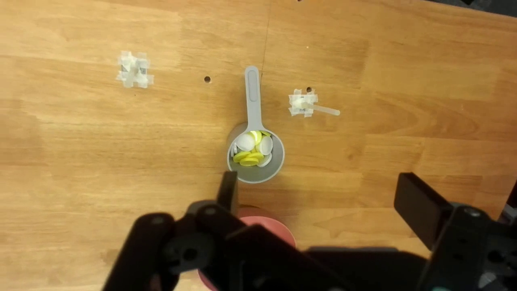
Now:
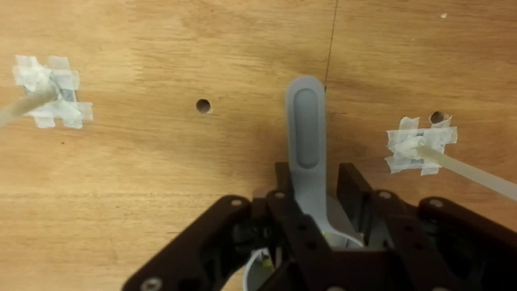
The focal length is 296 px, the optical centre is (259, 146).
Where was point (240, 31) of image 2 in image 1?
[226, 47]
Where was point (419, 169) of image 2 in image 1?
[303, 114]
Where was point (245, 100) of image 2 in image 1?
[227, 77]
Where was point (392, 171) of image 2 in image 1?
[292, 114]
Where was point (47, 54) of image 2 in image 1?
[137, 51]
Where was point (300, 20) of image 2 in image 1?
[251, 44]
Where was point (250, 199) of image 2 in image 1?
[226, 128]
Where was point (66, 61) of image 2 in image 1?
[145, 55]
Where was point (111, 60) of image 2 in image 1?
[167, 55]
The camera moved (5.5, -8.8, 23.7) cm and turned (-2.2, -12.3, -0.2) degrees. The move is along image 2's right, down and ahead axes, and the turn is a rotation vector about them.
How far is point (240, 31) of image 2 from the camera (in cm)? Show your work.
In image 1: (226, 47)
Lens distortion: small
With the camera's turn undone = (226, 47) rotated by (2.2, 12.3, 0.2) degrees = (290, 34)
Parallax in x = 290 - 240 = 50 px
Pixels from centre = 290 - 259 = 31 px
Depth = (focal length * move right - pixels from centre * move ahead) / parallax = (296 * 5.5 - 31 * 23.7) / 50 = (1628 - 734.7) / 50 = 893.3 / 50 = 17.9 cm
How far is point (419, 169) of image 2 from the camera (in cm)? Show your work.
In image 1: (303, 114)
Lens distortion: small
With the camera's turn undone = (303, 114) rotated by (2.2, 12.3, 0.2) degrees = (372, 100)
Parallax in y = 100 - 169 = -69 px
Pixels from centre = 100 - 146 = -46 px
Depth = (focal length * move down - pixels from centre * move ahead) / parallax = (296 * (-8.8) - (-46) * 23.7) / (-69) = (-2604.8 - (-1090.2)) / (-69) = -1514.6 / (-69) = 22.0 cm
